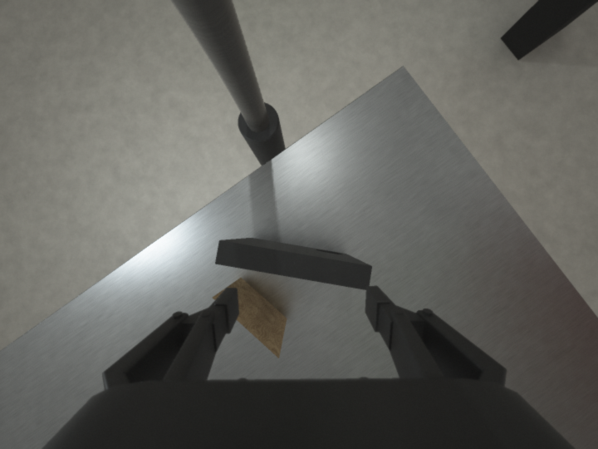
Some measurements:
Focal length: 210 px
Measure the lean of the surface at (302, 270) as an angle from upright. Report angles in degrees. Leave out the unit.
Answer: 90
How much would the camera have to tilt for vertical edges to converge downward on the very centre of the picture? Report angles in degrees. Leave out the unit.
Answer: 3
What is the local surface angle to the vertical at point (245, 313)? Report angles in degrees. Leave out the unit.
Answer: 0
